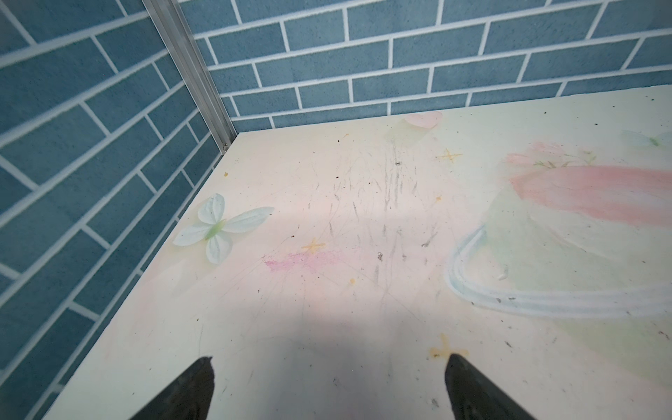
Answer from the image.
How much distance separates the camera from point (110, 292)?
27.4 cm
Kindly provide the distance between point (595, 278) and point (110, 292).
46.6 cm
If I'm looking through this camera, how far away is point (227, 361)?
18.0 cm
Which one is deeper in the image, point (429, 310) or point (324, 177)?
point (324, 177)
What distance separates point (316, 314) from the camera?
19.1 cm
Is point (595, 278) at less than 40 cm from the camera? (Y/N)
Y
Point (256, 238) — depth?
26.0 cm
